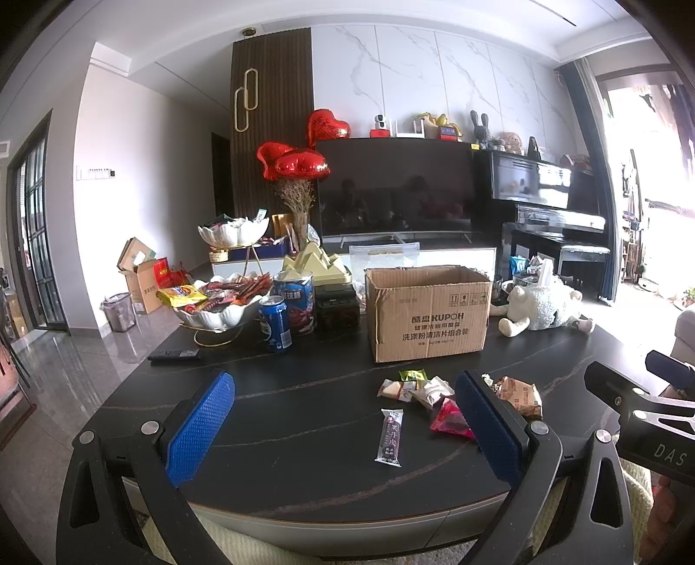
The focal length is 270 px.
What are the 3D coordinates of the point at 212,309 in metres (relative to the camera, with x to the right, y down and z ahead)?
(-0.288, 0.030, 0.535)

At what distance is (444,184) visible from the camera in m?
1.736

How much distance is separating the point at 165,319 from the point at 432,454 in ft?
6.969

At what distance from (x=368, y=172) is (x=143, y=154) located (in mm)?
2247

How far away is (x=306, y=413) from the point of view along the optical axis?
1.260 feet

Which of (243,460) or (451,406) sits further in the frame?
(451,406)

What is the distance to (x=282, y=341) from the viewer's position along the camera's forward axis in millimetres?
547

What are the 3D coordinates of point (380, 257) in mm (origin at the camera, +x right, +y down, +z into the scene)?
(101, -106, 737)

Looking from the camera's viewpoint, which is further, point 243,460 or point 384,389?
point 384,389

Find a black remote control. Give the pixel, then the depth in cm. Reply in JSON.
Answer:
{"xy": [176, 355], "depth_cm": 51.7}

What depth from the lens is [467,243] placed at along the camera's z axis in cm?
172.1

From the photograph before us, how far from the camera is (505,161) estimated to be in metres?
1.532

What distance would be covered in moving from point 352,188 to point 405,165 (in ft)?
1.357

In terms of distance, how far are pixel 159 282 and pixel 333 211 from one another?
1722mm

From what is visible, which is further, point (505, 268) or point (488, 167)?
point (505, 268)

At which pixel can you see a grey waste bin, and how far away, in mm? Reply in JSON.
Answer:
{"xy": [118, 311], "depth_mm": 1487}

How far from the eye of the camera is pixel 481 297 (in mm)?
452

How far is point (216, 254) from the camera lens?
5.255ft

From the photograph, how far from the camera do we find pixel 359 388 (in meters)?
0.436
